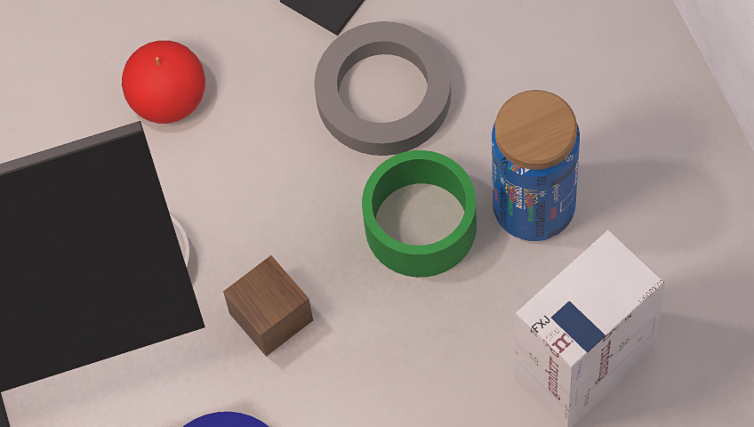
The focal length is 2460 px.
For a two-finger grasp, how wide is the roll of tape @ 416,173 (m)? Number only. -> 0.09
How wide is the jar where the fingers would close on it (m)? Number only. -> 0.07
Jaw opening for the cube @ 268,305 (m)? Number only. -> 0.06
